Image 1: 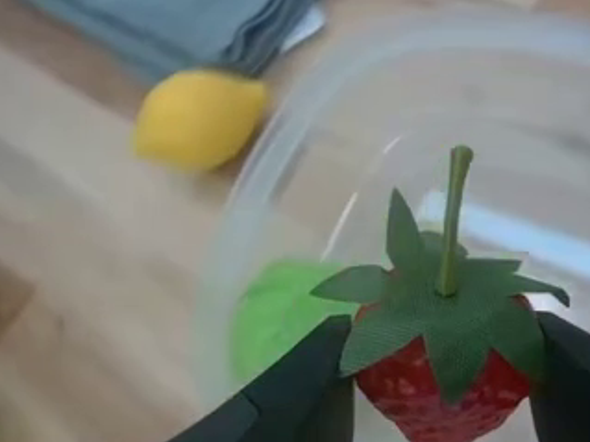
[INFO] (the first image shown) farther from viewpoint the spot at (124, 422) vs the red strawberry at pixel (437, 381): spot at (124, 422)
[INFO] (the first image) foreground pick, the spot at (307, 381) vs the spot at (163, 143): spot at (307, 381)
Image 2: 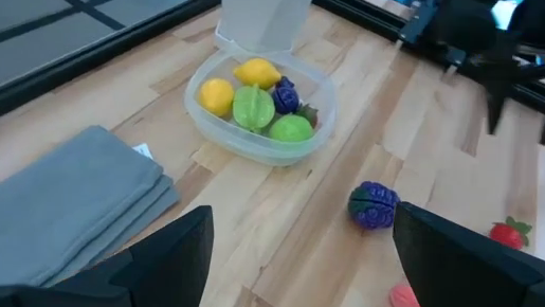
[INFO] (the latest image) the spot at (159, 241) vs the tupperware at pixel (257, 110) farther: tupperware at pixel (257, 110)
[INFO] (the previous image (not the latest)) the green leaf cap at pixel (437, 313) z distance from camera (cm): 9.3
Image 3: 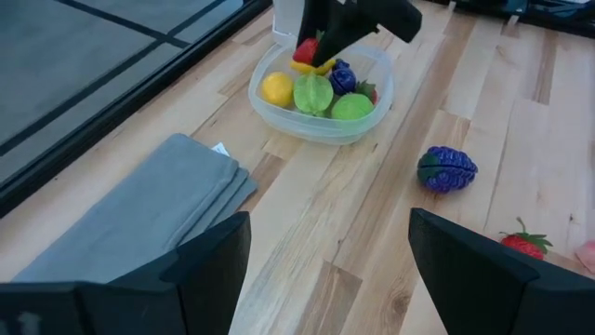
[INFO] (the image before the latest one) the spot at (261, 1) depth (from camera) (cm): 45.3
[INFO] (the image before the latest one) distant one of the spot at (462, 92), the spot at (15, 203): spot at (462, 92)
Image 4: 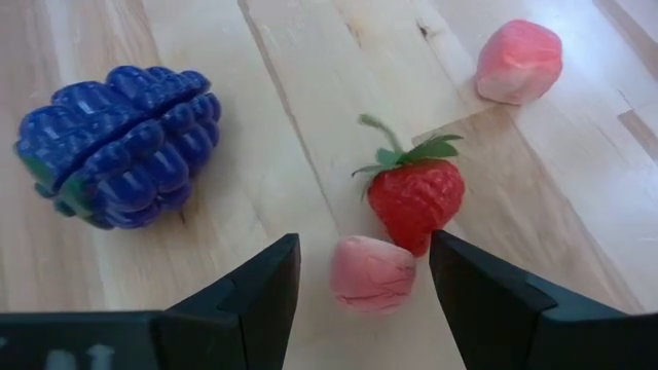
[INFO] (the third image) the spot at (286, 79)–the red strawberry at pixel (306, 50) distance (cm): 4.6
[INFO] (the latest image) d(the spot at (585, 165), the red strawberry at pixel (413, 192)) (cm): 8.8
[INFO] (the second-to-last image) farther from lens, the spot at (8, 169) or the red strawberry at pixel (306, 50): spot at (8, 169)
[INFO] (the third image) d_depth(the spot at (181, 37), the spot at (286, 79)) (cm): 169.4
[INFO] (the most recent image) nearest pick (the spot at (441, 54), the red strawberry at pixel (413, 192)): red strawberry at pixel (413, 192)
